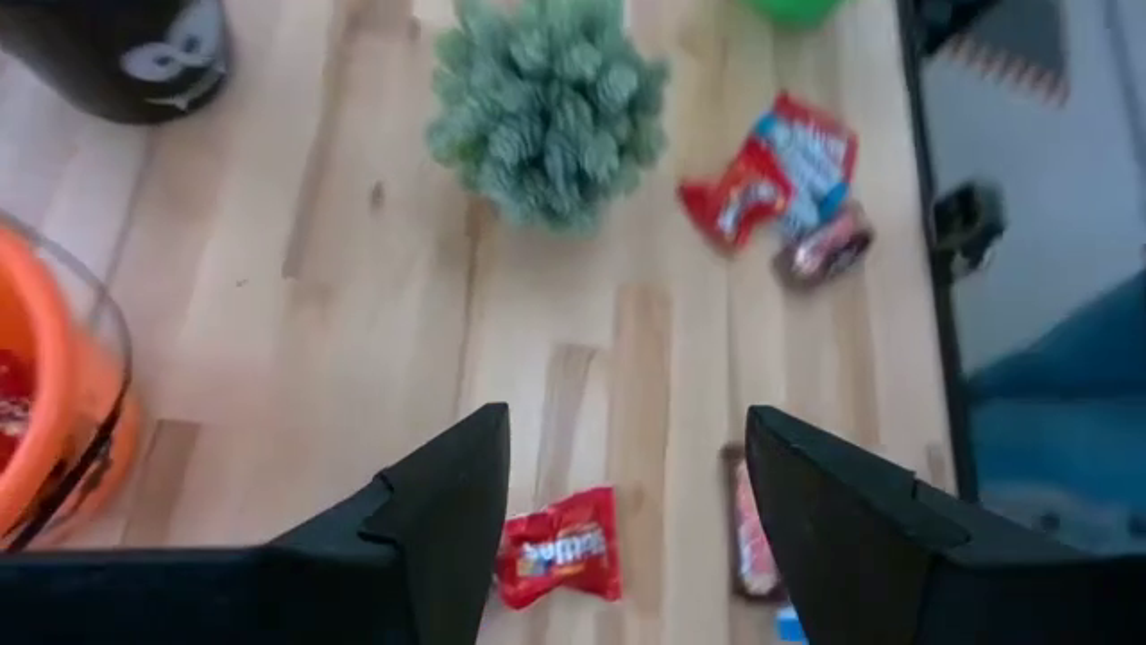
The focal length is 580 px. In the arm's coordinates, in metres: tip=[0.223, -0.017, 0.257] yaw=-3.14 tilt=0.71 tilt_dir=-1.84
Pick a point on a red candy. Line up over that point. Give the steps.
Red candy: pixel (559, 540)
Spot straight below the gripper: (500, 497)
Gap right in the image ≈ 0.034 m
Gap up in the image ≈ -0.025 m
Image right, in the arm's axes = (cos(yaw), sin(yaw)) = (cos(-3.14), sin(-3.14)) = (-1.000, -0.002)
Image up, in the arm's axes = (-sin(yaw), cos(yaw)) = (0.002, -1.000)
Move = gap right × image right + gap up × image up = 0.034 × (-1.000, -0.002) + (-0.025) × (0.002, -1.000) = (-0.034, 0.025) m
Goal = tip + move = (0.223, -0.017) + (-0.034, 0.025) = (0.189, 0.008) m
Length of the move = √((-0.034)² + 0.025²) = 0.042 m
Lined up to begin with (within 0.02 m)? 0.042 ≥ 0.02, so no
